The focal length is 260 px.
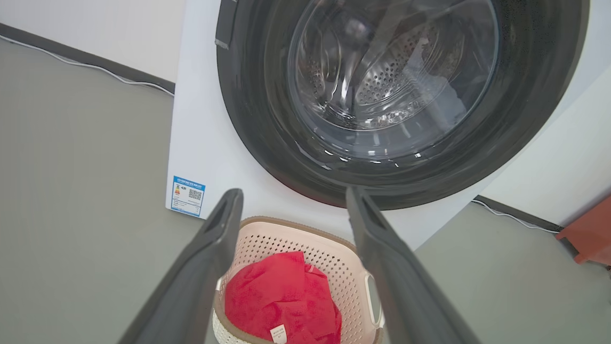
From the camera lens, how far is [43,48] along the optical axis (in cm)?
107.3

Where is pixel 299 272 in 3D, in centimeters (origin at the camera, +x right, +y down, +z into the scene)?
(-1.1, 22.1, 58.0)

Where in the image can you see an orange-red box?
(606, 229)

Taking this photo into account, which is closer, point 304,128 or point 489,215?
point 304,128

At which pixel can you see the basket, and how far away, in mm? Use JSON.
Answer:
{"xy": [299, 236], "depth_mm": 597}

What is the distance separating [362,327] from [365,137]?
14.50 inches

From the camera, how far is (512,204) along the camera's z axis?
4.667ft

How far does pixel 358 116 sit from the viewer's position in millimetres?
509

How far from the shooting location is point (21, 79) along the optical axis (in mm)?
859

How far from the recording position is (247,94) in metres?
0.444

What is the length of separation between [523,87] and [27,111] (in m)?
1.238

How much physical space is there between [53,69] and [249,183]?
3.342 feet

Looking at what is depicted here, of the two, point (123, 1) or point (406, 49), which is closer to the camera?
point (406, 49)

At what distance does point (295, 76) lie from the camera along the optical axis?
45.5 cm

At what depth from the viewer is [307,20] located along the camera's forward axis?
406mm

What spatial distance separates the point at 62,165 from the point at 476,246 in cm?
142.3

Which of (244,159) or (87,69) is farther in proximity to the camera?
(87,69)

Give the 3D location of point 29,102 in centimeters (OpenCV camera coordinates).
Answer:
(-87.9, -22.2, 79.0)

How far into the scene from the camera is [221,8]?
1.229 feet
